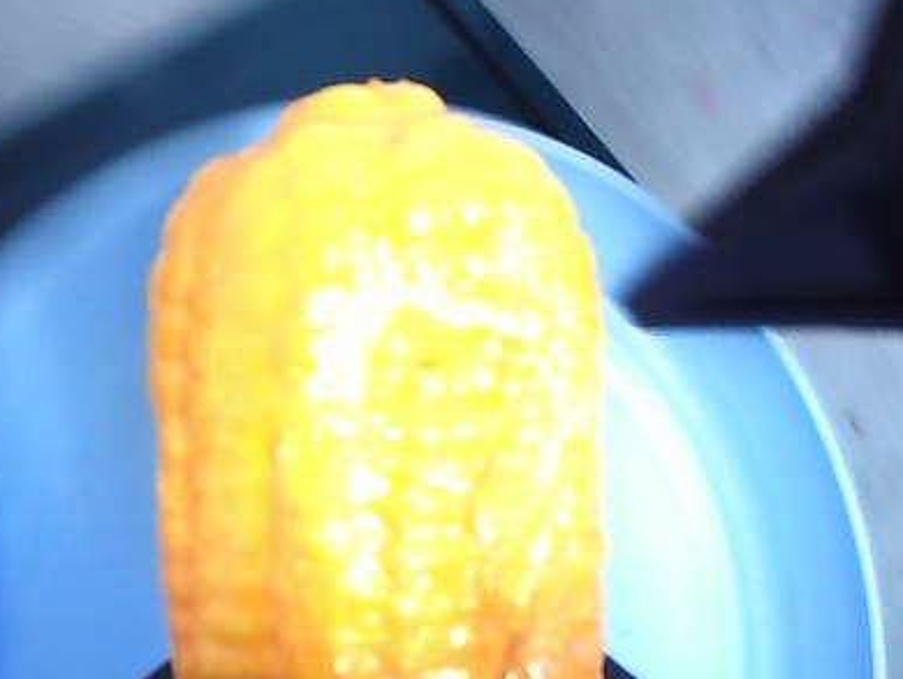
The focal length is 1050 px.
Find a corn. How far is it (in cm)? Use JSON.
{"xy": [376, 293], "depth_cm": 8.4}
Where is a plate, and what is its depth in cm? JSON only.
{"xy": [725, 596], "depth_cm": 31.8}
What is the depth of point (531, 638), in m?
0.087
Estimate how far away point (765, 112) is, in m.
0.415
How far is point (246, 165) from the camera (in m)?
0.091
